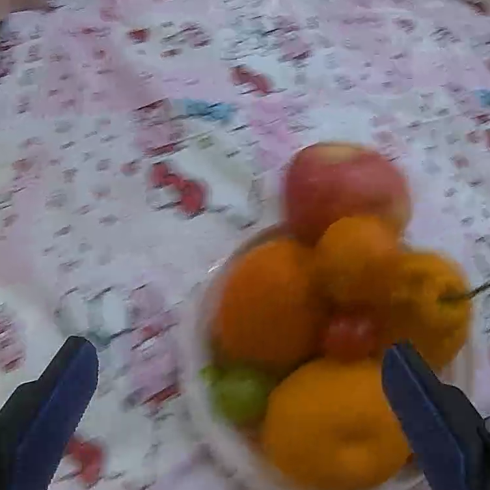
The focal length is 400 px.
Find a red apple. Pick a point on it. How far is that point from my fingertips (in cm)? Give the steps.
Where the fingertips would meet: pixel (237, 339), depth ~ 13.1 cm
Red apple: pixel (343, 188), depth ~ 20.7 cm
Ahead = object depth - fingertip depth = 20.7 - 13.1 = 7.6 cm
Right of the fingertips ~ 5.6 cm
Down from the fingertips ~ -5.9 cm
Distance = sqrt(ahead**2 + right**2 + down**2) = sqrt(7.6**2 + 5.6**2 + (-5.9)**2) = 11.1 cm
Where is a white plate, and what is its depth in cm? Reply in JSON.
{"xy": [200, 383], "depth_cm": 22.4}
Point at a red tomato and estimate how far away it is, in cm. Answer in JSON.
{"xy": [349, 336], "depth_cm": 19.0}
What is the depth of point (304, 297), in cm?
20.2
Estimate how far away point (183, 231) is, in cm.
29.3
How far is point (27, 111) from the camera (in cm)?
33.7
